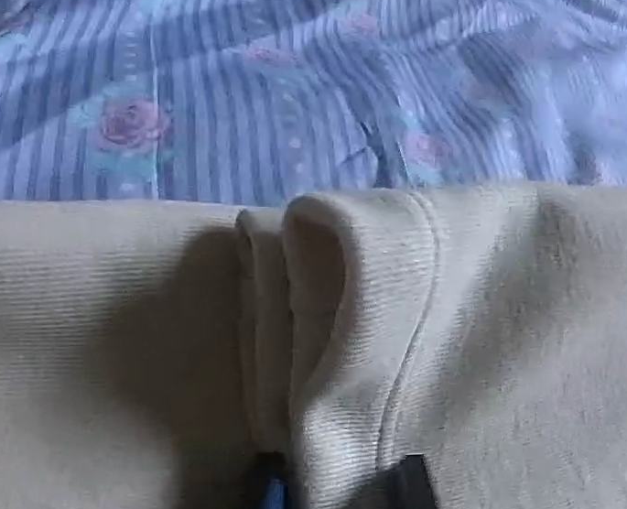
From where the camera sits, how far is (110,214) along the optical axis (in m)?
0.104

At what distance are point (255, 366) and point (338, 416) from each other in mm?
18

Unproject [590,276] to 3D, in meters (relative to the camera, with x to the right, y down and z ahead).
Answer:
(0.067, 0.004, 0.124)

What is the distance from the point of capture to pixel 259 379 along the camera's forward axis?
99mm

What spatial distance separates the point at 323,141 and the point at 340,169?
0.012 metres

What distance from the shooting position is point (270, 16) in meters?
0.215

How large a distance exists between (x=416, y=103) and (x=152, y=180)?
0.114 m

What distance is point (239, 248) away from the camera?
0.362 ft

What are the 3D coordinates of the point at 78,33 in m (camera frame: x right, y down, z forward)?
(-0.078, -0.075, 0.166)

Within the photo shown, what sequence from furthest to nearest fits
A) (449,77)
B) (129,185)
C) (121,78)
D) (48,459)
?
(449,77)
(121,78)
(129,185)
(48,459)

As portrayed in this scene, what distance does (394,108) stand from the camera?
0.205 meters

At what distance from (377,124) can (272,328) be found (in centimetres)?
11.5

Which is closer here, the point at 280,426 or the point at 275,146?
the point at 280,426

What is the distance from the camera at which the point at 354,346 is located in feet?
0.303

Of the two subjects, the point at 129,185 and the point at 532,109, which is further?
the point at 532,109

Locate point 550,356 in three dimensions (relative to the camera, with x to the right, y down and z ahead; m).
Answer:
(0.053, 0.022, 0.116)

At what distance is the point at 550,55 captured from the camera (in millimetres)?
296

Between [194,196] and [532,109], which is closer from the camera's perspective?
[194,196]

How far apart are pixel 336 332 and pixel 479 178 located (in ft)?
0.421

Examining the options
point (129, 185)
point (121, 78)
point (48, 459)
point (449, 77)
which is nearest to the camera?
point (48, 459)

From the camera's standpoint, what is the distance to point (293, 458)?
9.3 centimetres

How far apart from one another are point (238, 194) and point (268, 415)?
0.072m

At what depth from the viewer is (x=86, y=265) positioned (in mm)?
97
